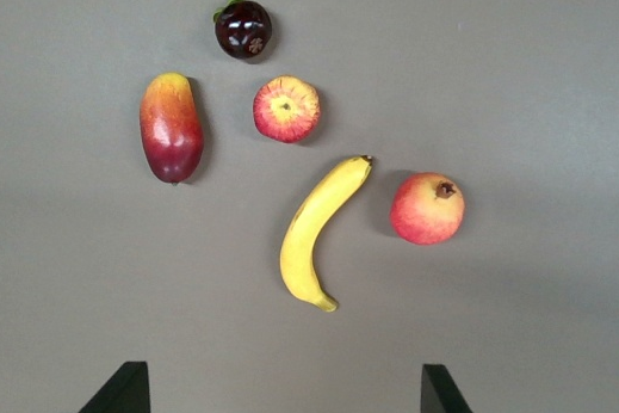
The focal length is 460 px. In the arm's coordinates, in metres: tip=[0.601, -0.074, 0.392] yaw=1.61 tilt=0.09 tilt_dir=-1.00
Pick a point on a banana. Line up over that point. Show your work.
Banana: at (348, 174)
Going straight down, the gripper lands at: (330, 221)
Gap right in the image: about 0.023 m
Gap up in the image: about 0.057 m
Image right, in the arm's axes = (cos(yaw), sin(yaw)) = (cos(1.61), sin(1.61)) = (-0.039, 0.999)
Image up, in the arm's axes = (-sin(yaw), cos(yaw)) = (-0.999, -0.039)
Move = gap right * image right + gap up * image up = 0.023 * (-0.039, 0.999) + 0.057 * (-0.999, -0.039) = (-0.058, 0.021) m
New position = tip + move = (0.601, -0.074) + (-0.058, 0.021) = (0.543, -0.053) m
Distance to move = sqrt((-0.058)^2 + 0.021^2) = 0.062 m
Lined up already (within 0.02 m)? 0.062 >= 0.02, so no
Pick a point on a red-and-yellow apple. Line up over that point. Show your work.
Red-and-yellow apple: at (288, 106)
Going straight down, the gripper lands at: (330, 221)
Gap right in the image: about -0.038 m
Gap up in the image: about 0.130 m
Image right, in the arm's axes = (cos(yaw), sin(yaw)) = (cos(1.61), sin(1.61)) = (-0.039, 0.999)
Image up, in the arm's axes = (-sin(yaw), cos(yaw)) = (-0.999, -0.039)
Move = gap right * image right + gap up * image up = -0.038 * (-0.039, 0.999) + 0.130 * (-0.999, -0.039) = (-0.128, -0.043) m
New position = tip + move = (0.601, -0.074) + (-0.128, -0.043) = (0.473, -0.117) m
Distance to move = sqrt((-0.128)^2 + (-0.043)^2) = 0.135 m
Lined up already (within 0.02 m)? 0.135 >= 0.02, so no
